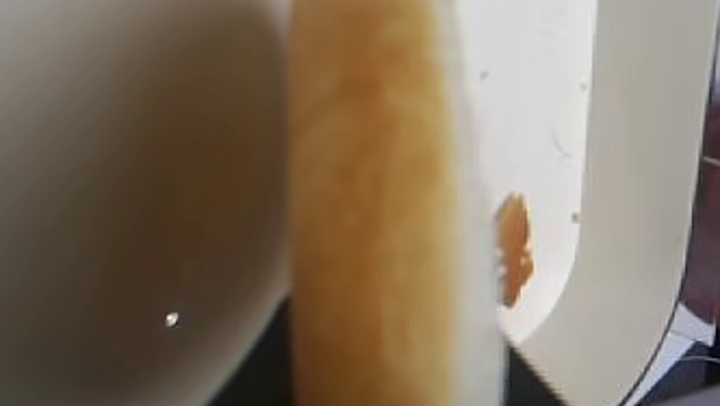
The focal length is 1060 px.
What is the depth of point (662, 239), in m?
0.25
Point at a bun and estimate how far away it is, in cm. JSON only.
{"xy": [397, 337], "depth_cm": 7.4}
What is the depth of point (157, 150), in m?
0.14
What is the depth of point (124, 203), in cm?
14.4
